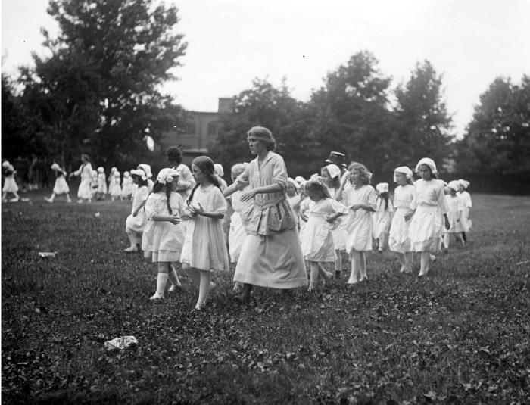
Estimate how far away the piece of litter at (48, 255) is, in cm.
1292.2
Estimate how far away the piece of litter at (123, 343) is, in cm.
646.1
